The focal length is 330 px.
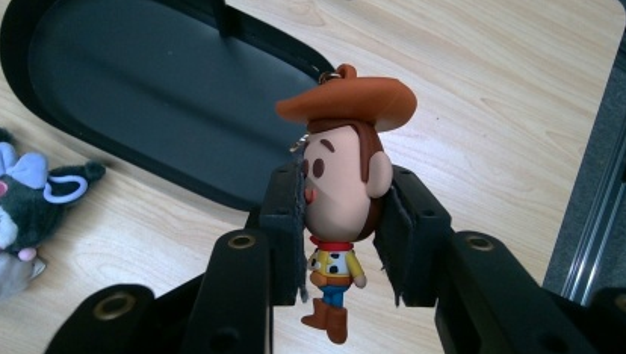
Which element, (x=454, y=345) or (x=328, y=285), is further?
(x=328, y=285)

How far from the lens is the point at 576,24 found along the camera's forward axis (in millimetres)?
345

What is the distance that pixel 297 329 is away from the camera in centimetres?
28.6

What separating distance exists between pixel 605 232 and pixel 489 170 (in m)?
1.035

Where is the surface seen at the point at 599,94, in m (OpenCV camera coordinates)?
(0.299, -0.086, 0.340)

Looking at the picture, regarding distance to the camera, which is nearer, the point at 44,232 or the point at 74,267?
the point at 44,232

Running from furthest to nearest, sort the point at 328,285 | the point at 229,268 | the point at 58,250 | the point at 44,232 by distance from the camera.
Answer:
the point at 58,250 → the point at 44,232 → the point at 328,285 → the point at 229,268

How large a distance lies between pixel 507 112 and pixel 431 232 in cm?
31.2

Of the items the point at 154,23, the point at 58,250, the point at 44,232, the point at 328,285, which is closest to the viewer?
the point at 328,285

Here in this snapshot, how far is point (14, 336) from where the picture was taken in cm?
26.4

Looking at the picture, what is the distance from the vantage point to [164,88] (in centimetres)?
29.4

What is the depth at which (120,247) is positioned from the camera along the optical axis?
0.279 meters

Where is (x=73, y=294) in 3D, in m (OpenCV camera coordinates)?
(-0.199, 0.098, 0.272)

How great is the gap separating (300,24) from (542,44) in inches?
9.90

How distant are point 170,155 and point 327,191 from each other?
23.7cm

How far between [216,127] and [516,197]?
0.293 m

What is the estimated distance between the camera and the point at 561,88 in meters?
0.336

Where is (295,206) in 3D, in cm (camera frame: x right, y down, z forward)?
(-0.4, 0.7, 8.2)

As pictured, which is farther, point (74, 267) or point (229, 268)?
point (74, 267)

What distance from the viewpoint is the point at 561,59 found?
33.9 cm

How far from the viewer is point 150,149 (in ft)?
0.945

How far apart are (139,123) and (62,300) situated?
0.160m

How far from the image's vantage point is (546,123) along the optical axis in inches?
12.99
